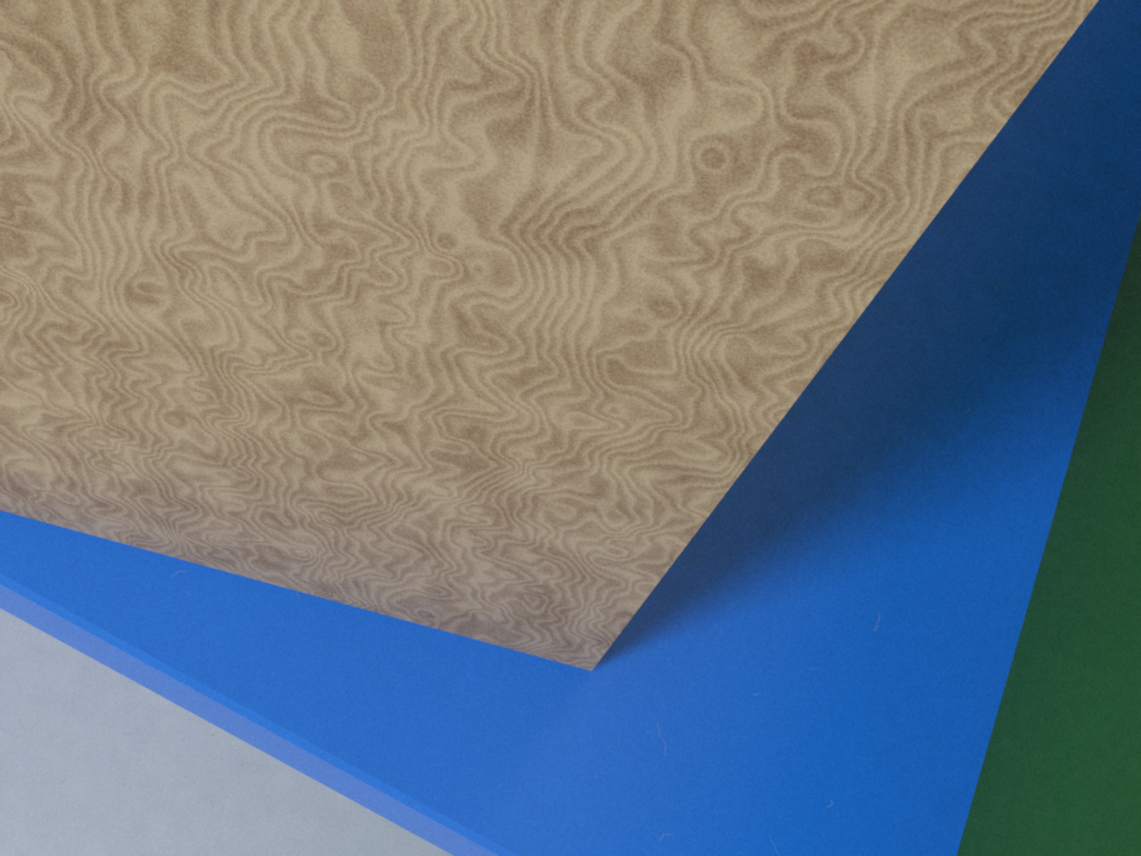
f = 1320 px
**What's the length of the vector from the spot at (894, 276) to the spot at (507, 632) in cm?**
21.5 cm

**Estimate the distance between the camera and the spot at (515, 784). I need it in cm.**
37.1 cm

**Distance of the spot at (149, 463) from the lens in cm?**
33.1 cm

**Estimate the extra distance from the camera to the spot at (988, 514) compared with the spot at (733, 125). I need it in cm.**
25.8 cm

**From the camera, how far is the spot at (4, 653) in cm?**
111.6 cm

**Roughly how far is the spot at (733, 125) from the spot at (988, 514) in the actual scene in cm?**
29.3 cm

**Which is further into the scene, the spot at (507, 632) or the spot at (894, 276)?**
the spot at (894, 276)

